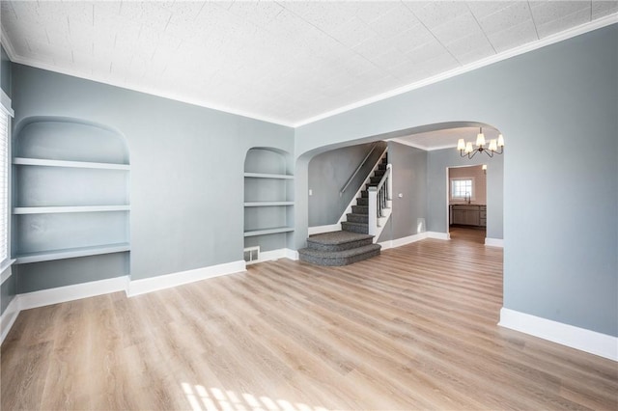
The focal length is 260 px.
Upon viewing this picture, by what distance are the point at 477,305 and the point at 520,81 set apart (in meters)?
2.59

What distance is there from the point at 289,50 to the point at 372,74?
1.12m

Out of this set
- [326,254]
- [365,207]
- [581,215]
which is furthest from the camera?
[365,207]

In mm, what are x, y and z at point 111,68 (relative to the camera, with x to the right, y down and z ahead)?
(-2388, -1652, 3094)

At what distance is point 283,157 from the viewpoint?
571 centimetres

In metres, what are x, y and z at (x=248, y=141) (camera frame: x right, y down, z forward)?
(-1.13, -1.20, 4.79)

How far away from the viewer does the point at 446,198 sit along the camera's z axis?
790 centimetres

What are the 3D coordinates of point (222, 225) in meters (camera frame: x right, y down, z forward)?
(-1.52, 0.35, 4.49)

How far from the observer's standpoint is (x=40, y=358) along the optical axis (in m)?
2.19

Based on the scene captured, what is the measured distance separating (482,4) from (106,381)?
4114 mm

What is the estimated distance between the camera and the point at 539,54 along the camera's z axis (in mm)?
2506

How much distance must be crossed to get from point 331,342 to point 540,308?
82.3 inches

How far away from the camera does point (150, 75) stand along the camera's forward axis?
328cm

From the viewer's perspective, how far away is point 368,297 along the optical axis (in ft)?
11.6

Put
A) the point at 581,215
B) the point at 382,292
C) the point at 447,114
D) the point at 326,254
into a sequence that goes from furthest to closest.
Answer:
the point at 326,254 > the point at 382,292 > the point at 447,114 > the point at 581,215

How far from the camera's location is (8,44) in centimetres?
261

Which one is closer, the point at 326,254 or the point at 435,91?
the point at 435,91

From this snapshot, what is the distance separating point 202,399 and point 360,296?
7.61 ft

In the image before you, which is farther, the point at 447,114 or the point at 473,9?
the point at 447,114

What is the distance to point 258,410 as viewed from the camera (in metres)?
1.66

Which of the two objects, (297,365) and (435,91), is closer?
(297,365)

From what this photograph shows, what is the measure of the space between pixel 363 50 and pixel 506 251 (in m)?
2.61

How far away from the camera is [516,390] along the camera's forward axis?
182 centimetres
